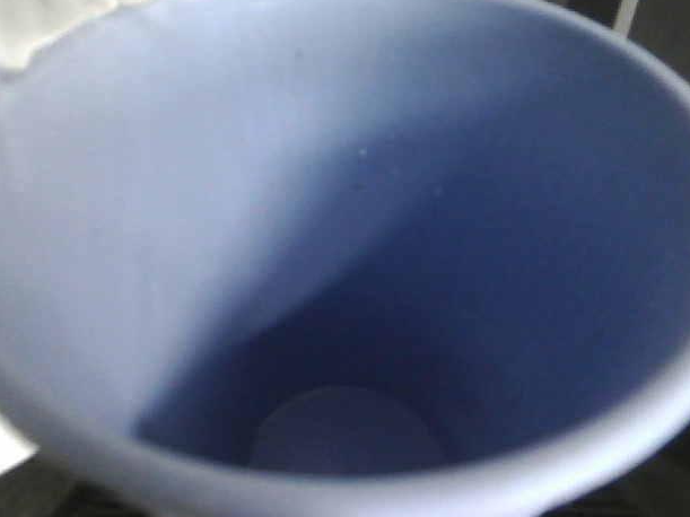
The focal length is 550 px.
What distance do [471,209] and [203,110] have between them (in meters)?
0.055

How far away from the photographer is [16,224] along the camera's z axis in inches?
2.91

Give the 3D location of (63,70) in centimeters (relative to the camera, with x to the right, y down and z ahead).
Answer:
(-4.1, -2.7, 8.0)

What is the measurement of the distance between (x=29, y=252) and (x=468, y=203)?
0.077 m

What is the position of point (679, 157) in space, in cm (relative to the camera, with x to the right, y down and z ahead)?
(4.5, -1.4, 7.5)

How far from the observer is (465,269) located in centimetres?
11.8

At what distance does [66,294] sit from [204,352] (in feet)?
0.141

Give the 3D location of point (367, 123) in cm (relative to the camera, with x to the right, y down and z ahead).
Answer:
(0.4, -2.7, 10.9)

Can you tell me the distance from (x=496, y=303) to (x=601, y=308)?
0.095ft

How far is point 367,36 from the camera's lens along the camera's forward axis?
0.100 metres

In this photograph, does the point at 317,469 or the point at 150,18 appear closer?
the point at 150,18

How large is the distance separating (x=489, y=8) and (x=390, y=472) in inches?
4.34

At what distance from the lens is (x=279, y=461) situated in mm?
147

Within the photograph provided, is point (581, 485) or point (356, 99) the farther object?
point (356, 99)

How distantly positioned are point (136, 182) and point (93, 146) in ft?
0.033

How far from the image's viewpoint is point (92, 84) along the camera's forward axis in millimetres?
84

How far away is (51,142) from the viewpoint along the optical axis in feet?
0.263

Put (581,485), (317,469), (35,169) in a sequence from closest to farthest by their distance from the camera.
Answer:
(581,485) < (35,169) < (317,469)

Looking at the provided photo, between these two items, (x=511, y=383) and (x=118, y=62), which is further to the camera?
(x=511, y=383)

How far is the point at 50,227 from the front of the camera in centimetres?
8.0

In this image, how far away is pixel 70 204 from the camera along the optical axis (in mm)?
84

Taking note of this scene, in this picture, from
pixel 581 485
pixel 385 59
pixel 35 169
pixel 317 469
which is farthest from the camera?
pixel 317 469

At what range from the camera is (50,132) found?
8.0 cm
